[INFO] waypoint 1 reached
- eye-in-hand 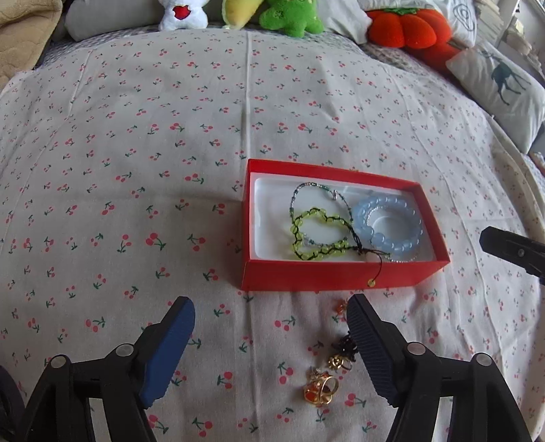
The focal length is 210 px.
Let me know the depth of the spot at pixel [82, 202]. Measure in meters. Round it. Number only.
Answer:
0.20
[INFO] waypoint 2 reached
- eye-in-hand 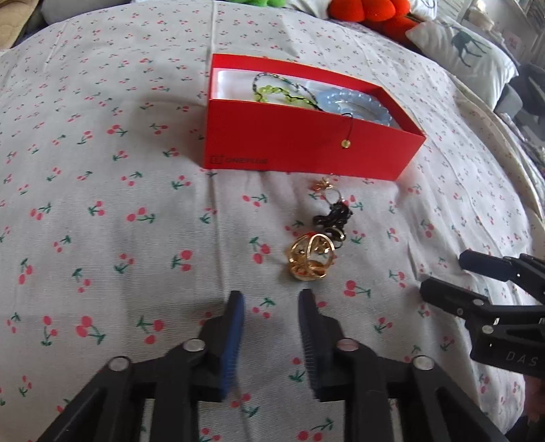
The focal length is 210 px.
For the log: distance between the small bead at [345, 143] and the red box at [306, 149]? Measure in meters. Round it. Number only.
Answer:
0.03
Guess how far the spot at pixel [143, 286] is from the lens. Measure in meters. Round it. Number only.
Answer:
0.12
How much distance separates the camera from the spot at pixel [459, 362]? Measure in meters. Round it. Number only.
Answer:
0.12
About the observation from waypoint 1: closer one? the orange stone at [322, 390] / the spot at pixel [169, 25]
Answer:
orange stone at [322, 390]
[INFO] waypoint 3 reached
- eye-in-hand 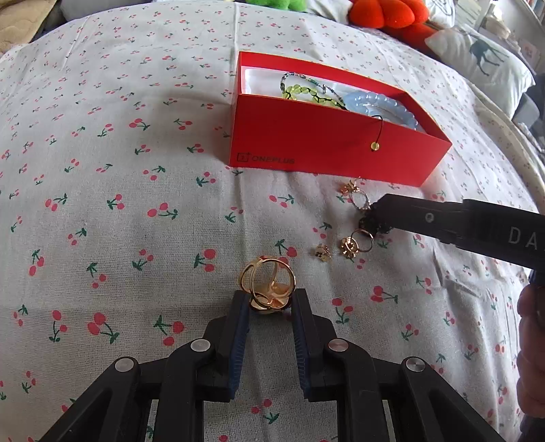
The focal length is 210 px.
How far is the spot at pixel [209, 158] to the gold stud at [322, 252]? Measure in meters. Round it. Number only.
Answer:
0.10
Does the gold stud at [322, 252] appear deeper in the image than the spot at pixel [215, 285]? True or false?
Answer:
True
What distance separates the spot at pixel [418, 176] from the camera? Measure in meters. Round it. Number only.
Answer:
0.20
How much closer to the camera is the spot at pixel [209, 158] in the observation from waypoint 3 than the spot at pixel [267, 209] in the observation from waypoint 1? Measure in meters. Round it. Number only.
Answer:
0.03
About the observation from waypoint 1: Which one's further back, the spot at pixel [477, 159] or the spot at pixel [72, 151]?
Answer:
spot at pixel [477, 159]
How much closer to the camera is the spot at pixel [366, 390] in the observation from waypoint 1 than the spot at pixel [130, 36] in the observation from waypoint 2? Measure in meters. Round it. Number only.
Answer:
0.10
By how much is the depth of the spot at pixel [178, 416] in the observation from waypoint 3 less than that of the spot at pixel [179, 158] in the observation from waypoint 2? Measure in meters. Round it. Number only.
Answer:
0.12
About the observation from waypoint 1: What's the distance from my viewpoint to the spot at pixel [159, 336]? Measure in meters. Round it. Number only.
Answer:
0.08
